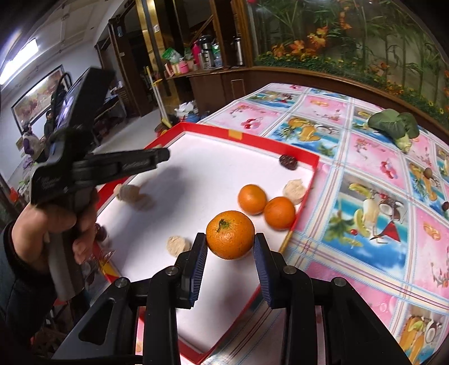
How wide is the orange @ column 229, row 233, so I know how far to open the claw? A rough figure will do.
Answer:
Something like 3 cm.
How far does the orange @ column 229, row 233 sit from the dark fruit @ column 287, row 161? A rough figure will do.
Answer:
Around 16 cm.
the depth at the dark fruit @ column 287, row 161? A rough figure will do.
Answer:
Close to 22 cm.
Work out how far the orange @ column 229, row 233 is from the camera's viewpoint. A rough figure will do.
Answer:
Approximately 11 cm.
